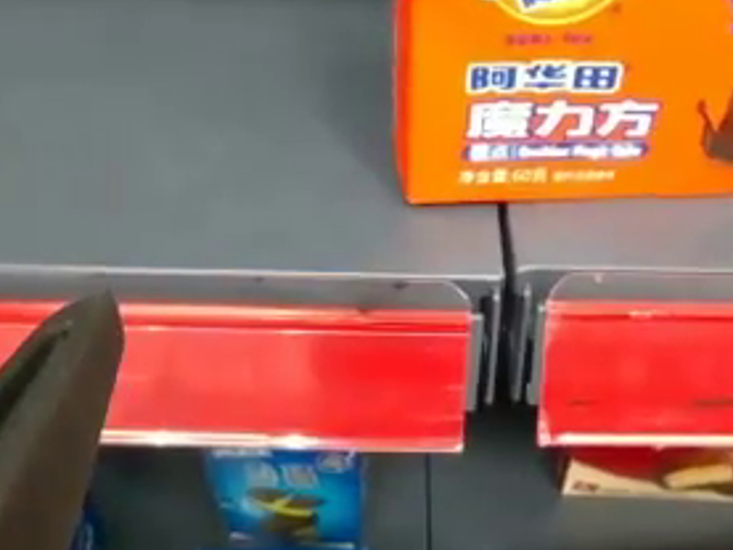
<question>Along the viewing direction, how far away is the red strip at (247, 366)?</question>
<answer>It's 0.227 m away.</answer>
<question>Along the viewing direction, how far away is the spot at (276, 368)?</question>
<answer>It's 0.227 m away.</answer>
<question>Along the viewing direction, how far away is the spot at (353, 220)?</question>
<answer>It's 0.243 m away.</answer>
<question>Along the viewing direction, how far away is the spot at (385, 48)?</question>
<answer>It's 0.301 m away.</answer>
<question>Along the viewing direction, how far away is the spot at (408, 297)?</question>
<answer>It's 0.224 m away.</answer>
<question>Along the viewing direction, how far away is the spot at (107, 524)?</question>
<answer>It's 0.613 m away.</answer>
